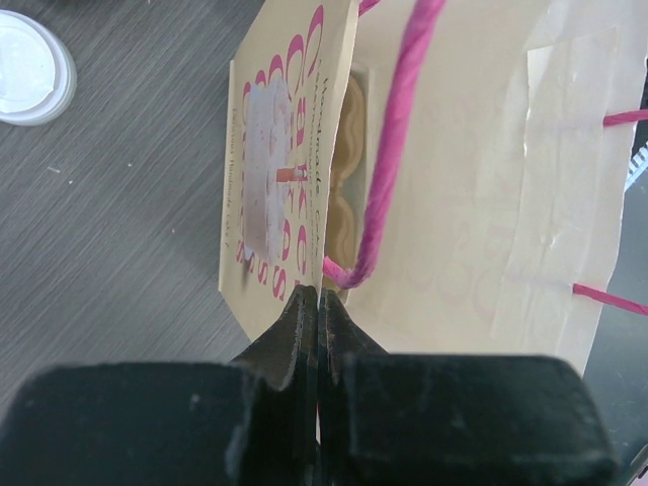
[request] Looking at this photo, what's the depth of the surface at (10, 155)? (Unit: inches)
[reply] About 14.1 inches.
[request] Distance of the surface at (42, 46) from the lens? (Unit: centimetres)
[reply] About 32.8 centimetres.
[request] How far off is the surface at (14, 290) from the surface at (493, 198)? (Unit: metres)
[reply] About 0.425 metres.
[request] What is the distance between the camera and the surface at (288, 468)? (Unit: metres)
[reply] About 0.063 metres.
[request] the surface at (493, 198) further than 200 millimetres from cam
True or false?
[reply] True.
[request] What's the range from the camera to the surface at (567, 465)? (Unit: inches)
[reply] About 1.2 inches.
